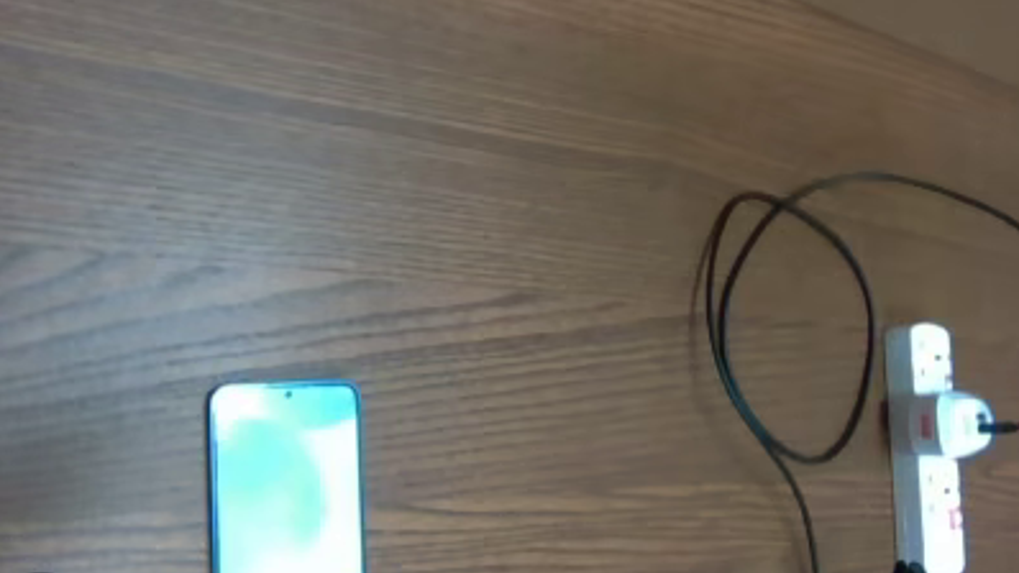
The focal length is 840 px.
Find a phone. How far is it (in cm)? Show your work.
Location: (288, 489)
Opposite edges: (211, 552), (362, 548)
Apparent size = sqrt((362 - 211)^2 + (552 - 548)^2) = 151 px
Physical size ≈ 7.4 cm
Depth = focal length * physical size / apparent size = 840 * 7.4 / 151 = 41.2 cm
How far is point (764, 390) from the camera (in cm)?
60.6
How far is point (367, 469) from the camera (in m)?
0.441
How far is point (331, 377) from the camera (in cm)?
43.5
